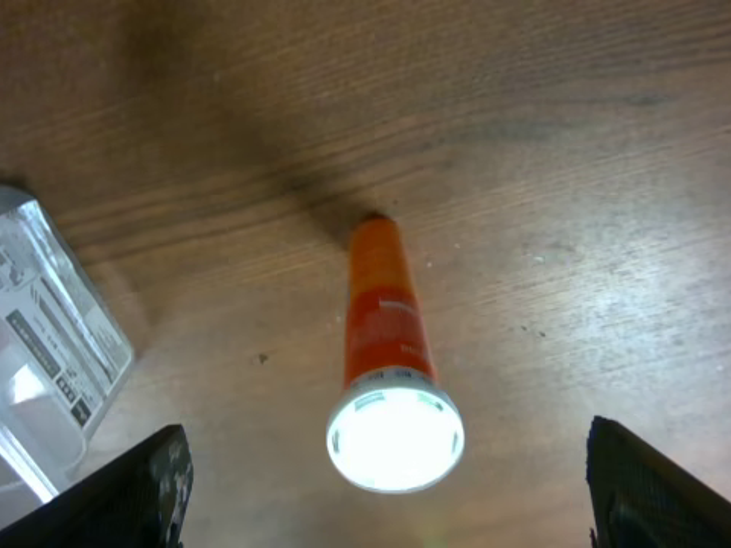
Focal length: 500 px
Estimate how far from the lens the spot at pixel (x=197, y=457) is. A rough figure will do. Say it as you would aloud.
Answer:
Thirty centimetres.
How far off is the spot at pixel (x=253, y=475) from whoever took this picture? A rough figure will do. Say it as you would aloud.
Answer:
Thirty-one centimetres.
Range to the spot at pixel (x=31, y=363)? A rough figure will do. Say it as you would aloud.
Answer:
Nineteen centimetres.
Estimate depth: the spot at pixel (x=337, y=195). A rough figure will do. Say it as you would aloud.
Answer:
Twenty-three centimetres.
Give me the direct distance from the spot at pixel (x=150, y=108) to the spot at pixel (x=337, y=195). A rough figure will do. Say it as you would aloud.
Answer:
Nine centimetres.
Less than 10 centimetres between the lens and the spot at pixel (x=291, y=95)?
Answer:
No.
